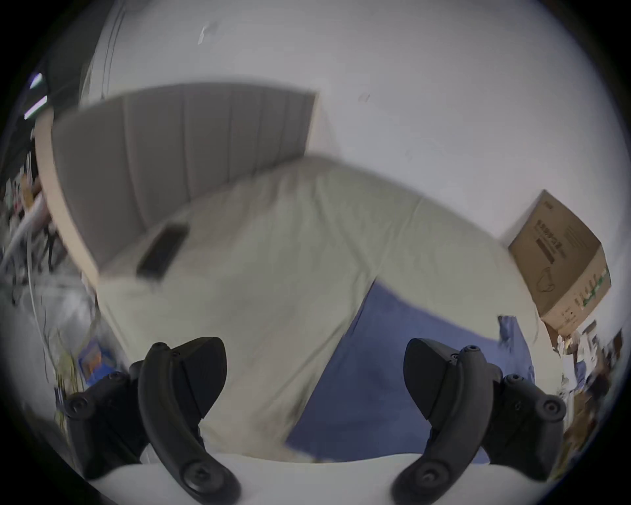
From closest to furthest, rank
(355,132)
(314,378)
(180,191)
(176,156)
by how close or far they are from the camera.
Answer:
1. (314,378)
2. (176,156)
3. (180,191)
4. (355,132)

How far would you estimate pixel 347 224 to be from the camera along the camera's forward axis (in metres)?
0.545

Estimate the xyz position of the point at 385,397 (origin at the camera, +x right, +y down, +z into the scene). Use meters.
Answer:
(0.108, 0.225, 0.222)

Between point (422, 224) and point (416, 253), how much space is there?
0.789 feet

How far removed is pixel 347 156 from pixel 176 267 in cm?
103.7

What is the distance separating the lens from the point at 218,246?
0.387m

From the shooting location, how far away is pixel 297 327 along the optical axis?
29.3 centimetres

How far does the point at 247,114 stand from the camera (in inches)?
19.17

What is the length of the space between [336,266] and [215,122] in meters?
0.523

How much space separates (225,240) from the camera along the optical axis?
1.323ft

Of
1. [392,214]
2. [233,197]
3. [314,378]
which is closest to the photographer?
[314,378]

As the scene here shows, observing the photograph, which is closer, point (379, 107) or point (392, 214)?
point (392, 214)

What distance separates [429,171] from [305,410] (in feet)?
3.769

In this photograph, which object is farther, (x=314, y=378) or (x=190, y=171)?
(x=190, y=171)

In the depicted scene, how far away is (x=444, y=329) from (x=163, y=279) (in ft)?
1.990

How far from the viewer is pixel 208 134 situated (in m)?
0.403

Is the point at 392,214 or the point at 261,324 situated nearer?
the point at 261,324

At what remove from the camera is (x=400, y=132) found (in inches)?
31.75

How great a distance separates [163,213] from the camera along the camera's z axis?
386 millimetres

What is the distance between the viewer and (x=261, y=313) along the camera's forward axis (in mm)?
300

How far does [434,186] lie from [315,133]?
769mm

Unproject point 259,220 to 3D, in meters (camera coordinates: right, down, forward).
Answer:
(-0.151, -0.087, 0.477)

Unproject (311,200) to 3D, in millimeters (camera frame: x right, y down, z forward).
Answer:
(-16, -177, 607)
